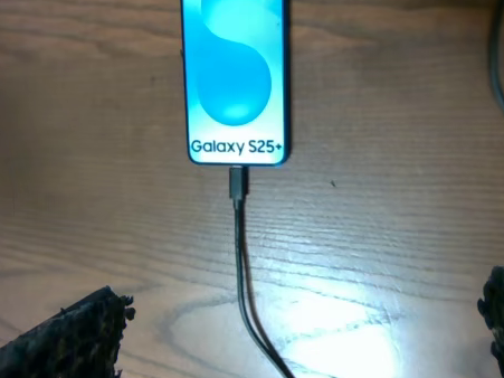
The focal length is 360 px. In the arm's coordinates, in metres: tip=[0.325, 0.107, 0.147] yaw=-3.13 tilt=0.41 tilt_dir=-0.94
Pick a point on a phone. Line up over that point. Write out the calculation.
Phone: pixel (234, 8)
Where the gripper would land: (345, 208)
Gap right in the picture ≈ -0.072 m
Gap up in the picture ≈ 0.130 m
Picture right, in the arm's axes = (cos(yaw), sin(yaw)) = (cos(-3.13), sin(-3.13)) = (-1.000, -0.012)
Picture up, in the arm's axes = (-sin(yaw), cos(yaw)) = (0.012, -1.000)
Move = gap right × picture right + gap up × picture up = -0.072 × (-1.000, -0.012) + 0.130 × (0.012, -1.000) = (0.074, -0.129) m
New position = tip + move = (0.325, 0.107) + (0.074, -0.129) = (0.399, -0.022) m
Distance to move = √(0.074² + (-0.129)²) = 0.149 m
Lined up before moving (within 0.02 m)? 0.149 ≥ 0.02, so no
